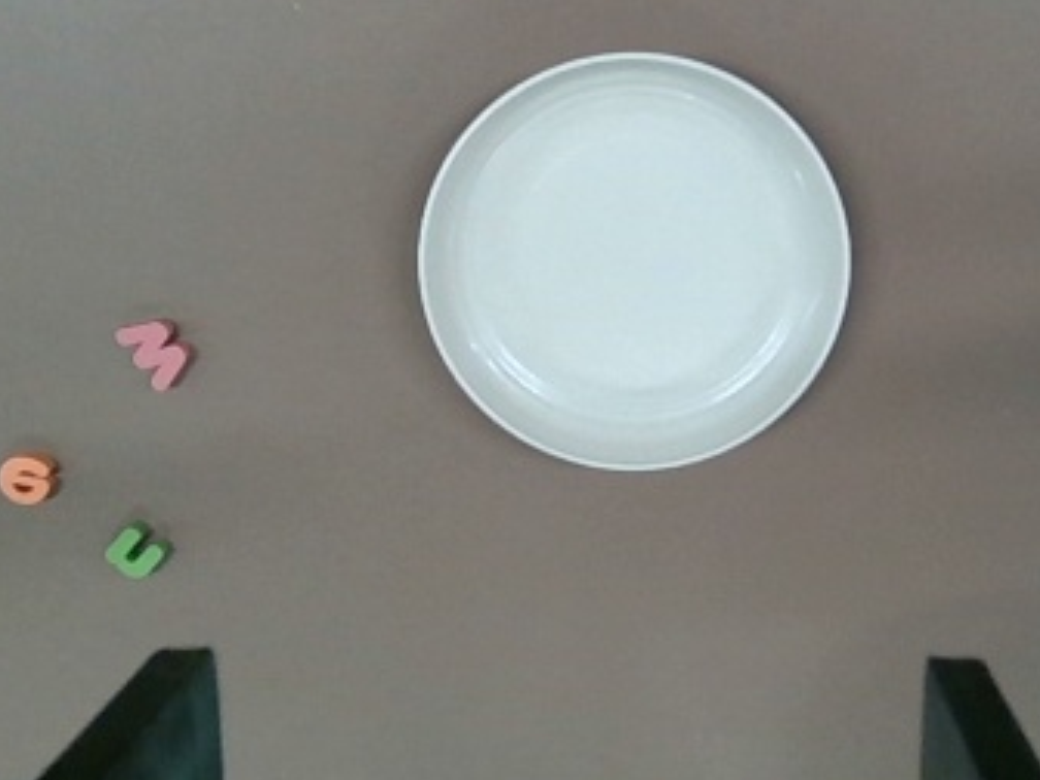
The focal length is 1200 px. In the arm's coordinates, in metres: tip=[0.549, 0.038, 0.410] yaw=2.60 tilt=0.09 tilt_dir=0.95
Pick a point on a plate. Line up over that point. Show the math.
Plate: pixel (636, 246)
Going straight down, the gripper lands at: (634, 197)
Offset right in the picture ≈ 0.000 m
Offset up in the picture ≈ -0.023 m
Picture right, in the arm's axes = (cos(yaw), sin(yaw)) = (cos(2.60), sin(2.60)) = (-0.857, 0.516)
Picture up, in the arm's axes = (-sin(yaw), cos(yaw)) = (-0.516, -0.857)
Move = offset right × picture right + offset up × picture up = 0.000 × (-0.857, 0.516) + (-0.023) × (-0.516, -0.857) = (0.012, 0.020) m
New position = tip + move = (0.549, 0.038) + (0.012, 0.020) = (0.561, 0.058) m
Length of the move = √(0.012² + 0.020²) = 0.023 m
Lined up before moving (within 0.02 m)? 0.023 ≥ 0.02, so no
